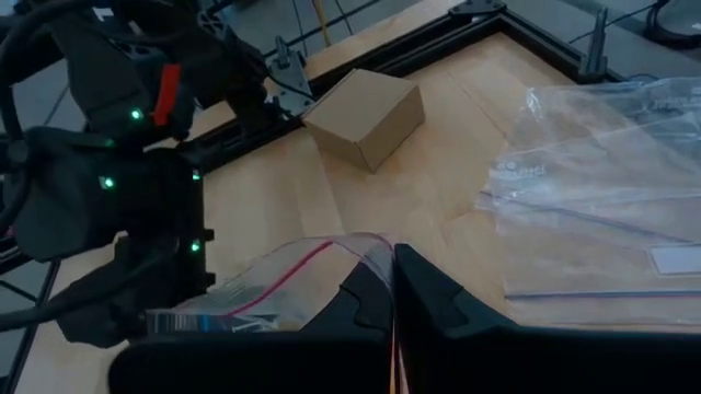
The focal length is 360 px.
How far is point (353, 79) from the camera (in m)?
0.453
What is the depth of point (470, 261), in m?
0.312
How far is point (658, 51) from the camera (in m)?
1.332
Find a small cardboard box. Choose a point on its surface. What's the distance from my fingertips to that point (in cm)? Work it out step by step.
Where the fingertips would meet: at (388, 258), depth: about 10.9 cm
Small cardboard box: at (366, 115), depth: about 40.1 cm
Forward = object depth - fingertip depth = 40.1 - 10.9 = 29.2 cm
Right of the fingertips: about 0.4 cm
Down from the fingertips: about -11.2 cm
Total distance = sqrt(forward^2 + right^2 + down^2) = sqrt(29.2^2 + 0.4^2 + (-11.2)^2) = 31.3 cm
